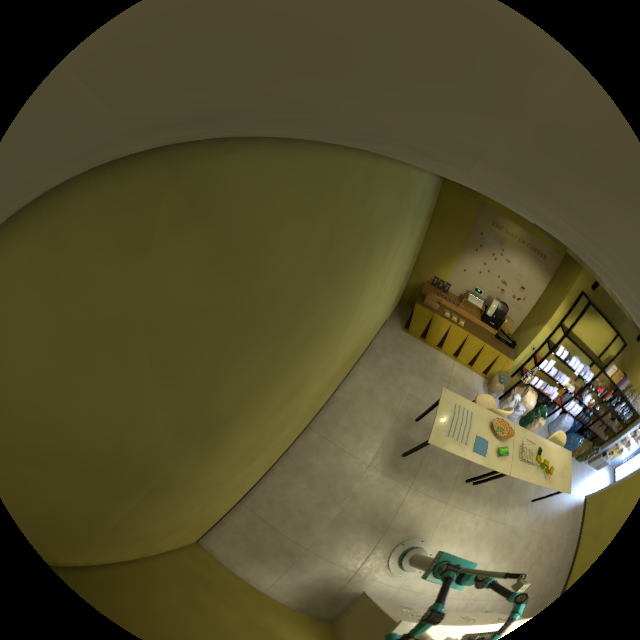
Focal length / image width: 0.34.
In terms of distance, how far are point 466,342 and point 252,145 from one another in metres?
3.804

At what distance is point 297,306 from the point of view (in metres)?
0.795

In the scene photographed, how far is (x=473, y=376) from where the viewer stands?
313.6 cm

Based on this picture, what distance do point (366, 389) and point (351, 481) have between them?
1.252 metres

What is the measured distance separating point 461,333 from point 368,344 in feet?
5.143

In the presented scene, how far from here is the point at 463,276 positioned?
327.4cm

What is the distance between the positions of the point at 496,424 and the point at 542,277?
2.589m

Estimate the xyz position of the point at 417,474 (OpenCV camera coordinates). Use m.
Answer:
(1.168, 1.851, 2.010)

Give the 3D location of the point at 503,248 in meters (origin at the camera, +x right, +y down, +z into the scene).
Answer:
(2.960, -1.154, 2.561)

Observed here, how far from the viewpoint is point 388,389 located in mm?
2875

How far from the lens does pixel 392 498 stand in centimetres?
180.5

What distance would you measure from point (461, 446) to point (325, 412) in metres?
1.631

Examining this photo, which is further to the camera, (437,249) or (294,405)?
(437,249)

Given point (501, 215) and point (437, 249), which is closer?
point (501, 215)

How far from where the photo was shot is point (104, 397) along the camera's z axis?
265 millimetres

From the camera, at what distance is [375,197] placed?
888mm

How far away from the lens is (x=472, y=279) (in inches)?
125.56

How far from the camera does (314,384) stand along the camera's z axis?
63.55 inches

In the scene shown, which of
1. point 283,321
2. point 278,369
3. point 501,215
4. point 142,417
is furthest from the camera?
point 501,215

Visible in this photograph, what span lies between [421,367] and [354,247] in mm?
2875

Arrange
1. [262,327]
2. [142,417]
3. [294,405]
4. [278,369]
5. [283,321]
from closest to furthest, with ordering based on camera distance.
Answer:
[142,417] < [262,327] < [283,321] < [278,369] < [294,405]

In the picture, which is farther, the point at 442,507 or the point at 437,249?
the point at 437,249

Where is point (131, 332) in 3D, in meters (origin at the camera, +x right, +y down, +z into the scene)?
(-0.337, 0.022, 0.293)
